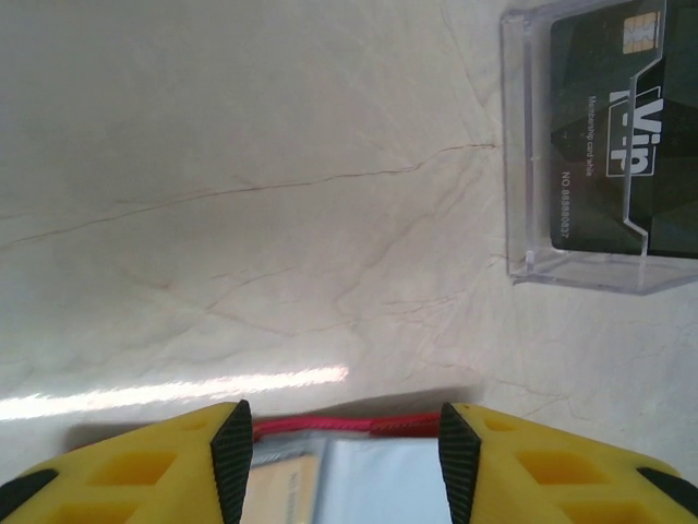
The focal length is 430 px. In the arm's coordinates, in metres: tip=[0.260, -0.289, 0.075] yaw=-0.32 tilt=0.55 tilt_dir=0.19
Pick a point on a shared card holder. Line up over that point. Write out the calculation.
Shared card holder: pixel (602, 76)
Going straight down, the gripper lands at: (263, 340)
Offset right in the image ≈ 0.121 m
Offset up in the image ≈ 0.089 m
Image right, in the arm's axes = (cos(yaw), sin(yaw)) = (cos(-0.32), sin(-0.32)) = (0.949, -0.315)
Image up, in the arm's axes = (-sin(yaw), cos(yaw)) = (0.315, 0.949)
Move = offset right * image right + offset up * image up = 0.121 * (0.949, -0.315) + 0.089 * (0.315, 0.949) = (0.143, 0.046) m
Goal = tip + move = (0.260, -0.289) + (0.143, 0.046) = (0.403, -0.243) m
Length of the move = sqrt(0.143^2 + 0.046^2) = 0.150 m
Lined up already (within 0.02 m)? 0.150 >= 0.02, so no
